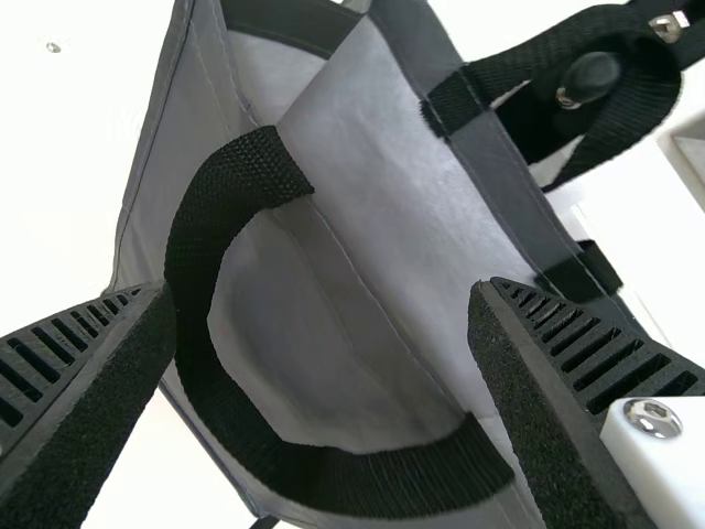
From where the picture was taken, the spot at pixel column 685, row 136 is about 12 inches away.
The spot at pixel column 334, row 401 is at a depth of 7 inches.
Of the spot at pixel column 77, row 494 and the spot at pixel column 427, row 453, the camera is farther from the spot at pixel column 427, row 453.
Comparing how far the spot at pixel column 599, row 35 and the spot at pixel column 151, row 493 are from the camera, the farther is the spot at pixel column 151, row 493.
